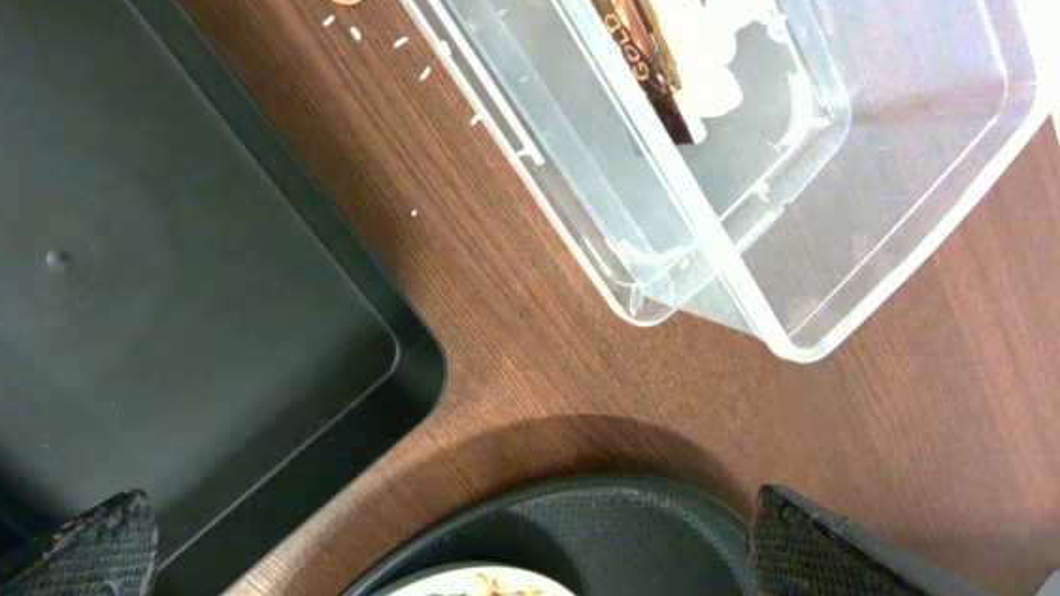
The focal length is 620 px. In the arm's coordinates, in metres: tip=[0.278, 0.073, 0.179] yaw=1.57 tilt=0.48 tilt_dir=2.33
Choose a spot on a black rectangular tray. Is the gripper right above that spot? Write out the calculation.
Black rectangular tray: at (140, 329)
Where the gripper would land: (305, 326)
Gap right in the image ≈ -0.066 m
Gap up in the image ≈ 0.002 m
Image right, in the arm's axes = (cos(yaw), sin(yaw)) = (cos(1.57), sin(1.57)) = (0.001, 1.000)
Image up, in the arm's axes = (-sin(yaw), cos(yaw)) = (-1.000, 0.001)
Move = gap right × image right + gap up × image up = -0.066 × (0.001, 1.000) + 0.002 × (-1.000, 0.001) = (-0.002, -0.066) m
New position = tip + move = (0.278, 0.073) + (-0.002, -0.066) = (0.276, 0.007) m
Distance to move = √((-0.002)² + (-0.066)²) = 0.066 m
Lined up (within 0.02 m)? 0.066 ≥ 0.02, so no
